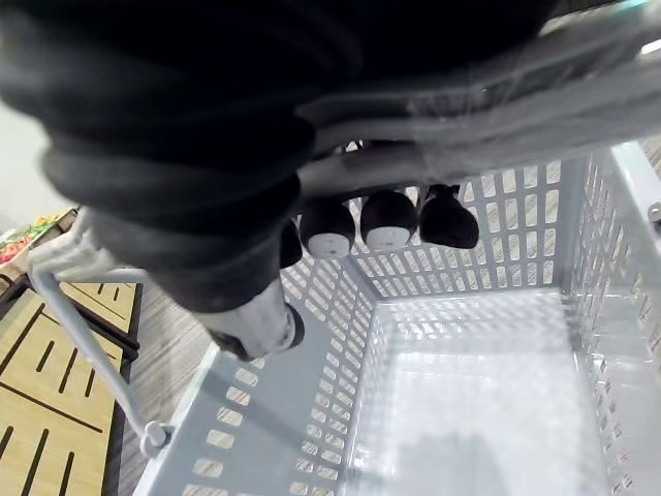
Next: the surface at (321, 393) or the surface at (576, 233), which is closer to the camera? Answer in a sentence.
The closer one is the surface at (576, 233).

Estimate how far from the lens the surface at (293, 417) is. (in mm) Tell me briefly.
About 255 mm.

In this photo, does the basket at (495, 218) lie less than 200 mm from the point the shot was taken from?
No.

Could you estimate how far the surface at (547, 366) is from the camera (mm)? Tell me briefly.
Maybe 275 mm.

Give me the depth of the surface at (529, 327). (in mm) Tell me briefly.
Around 296 mm.

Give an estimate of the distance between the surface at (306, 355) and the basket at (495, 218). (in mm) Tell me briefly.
approx 194 mm

